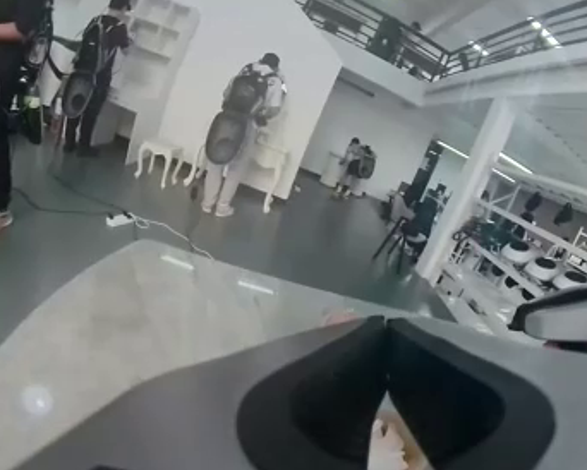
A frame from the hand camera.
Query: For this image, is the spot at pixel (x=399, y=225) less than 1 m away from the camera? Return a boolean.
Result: false
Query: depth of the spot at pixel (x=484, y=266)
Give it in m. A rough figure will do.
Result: about 2.6 m
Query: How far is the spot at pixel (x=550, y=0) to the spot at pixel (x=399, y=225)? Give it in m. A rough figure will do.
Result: about 5.1 m
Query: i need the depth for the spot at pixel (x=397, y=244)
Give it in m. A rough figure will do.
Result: about 3.4 m
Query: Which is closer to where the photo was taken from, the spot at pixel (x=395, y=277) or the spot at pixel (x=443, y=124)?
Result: the spot at pixel (x=395, y=277)
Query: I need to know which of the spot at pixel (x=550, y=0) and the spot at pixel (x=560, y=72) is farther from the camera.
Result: the spot at pixel (x=550, y=0)
